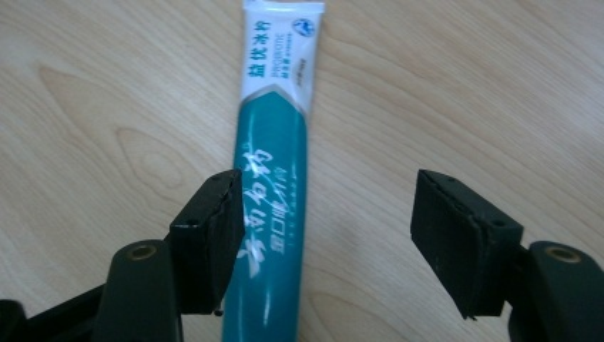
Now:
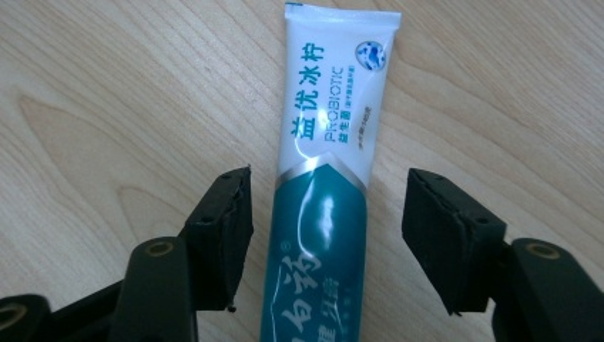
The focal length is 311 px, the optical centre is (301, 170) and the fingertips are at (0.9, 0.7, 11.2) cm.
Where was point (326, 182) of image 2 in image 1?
[274, 103]
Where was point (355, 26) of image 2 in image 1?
[291, 11]
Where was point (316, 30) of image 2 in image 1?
[265, 15]
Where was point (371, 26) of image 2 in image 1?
[303, 11]
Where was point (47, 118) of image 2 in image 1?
[62, 82]
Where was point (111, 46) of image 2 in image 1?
[114, 32]
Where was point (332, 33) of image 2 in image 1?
[275, 15]
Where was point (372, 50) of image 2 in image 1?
[304, 24]
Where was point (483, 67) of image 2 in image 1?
[388, 39]
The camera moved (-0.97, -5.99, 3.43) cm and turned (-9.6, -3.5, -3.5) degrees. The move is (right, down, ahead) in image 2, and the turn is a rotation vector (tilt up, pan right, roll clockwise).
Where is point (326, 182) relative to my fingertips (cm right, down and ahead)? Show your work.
Match in image 1: (274, 103)
Lens distortion: small
Without the rotation = (274, 103) rotated by (9.6, 3.5, 3.5) degrees = (298, 45)
Disparity in y = 45 − 182 = -137 px
Pixels from centre = 45 − 170 = -125 px
Depth = (focal length × move down − pixels from centre × move ahead) ÷ disparity = (311 × (-5.99) − (-125) × 3.43) ÷ (-137) = (-1862.89 − (-428.75)) ÷ (-137) = -1434.14 ÷ (-137) = 10.5 cm
Right of the camera = (x − centre x) × depth ÷ focal length = (326 − 301) × 10.5 ÷ 311 = 0.8 cm
Down from the camera = (y − centre y) × depth ÷ focal length = (182 − 170) × 10.5 ÷ 311 = 0.4 cm
Offset = (right, down, depth) − fingertips = (0.8, 0.4, 10.5) − (0.9, 0.7, 11.2) = (-0.1, -0.3, -0.7) cm
If I closed now, would that point be between the fingertips? yes
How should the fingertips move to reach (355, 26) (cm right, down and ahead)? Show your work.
Match in image 1: (291, 11)
Lens distortion: small
Without the rotation = (291, 11) rotated by (9.6, 3.5, 3.5) degrees = (323, -62)
Disparity in y = -62 − 26 = -88 px
Pixels from centre = -62 − 170 = -232 px
Depth = (focal length × move down − pixels from centre × move ahead) ÷ disparity = (311 × (-5.99) − (-232) × 3.43) ÷ (-88) = (-1862.89 − (-795.76)) ÷ (-88) = -1067.13 ÷ (-88) = 12.1 cm
Right of the camera = (x − centre x) × depth ÷ focal length = (355 − 301) × 12.1 ÷ 311 = 2.1 cm
Down from the camera = (y − centre y) × depth ÷ focal length = (26 − 170) × 12.1 ÷ 311 = -5.6 cm
Offset = (right, down, depth) − fingertips = (2.1, -5.6, 12.1) − (0.9, 0.7, 11.2) = (1.2, -6.3, 0.9) cm
If I closed now, would that point be between the fingertips? no
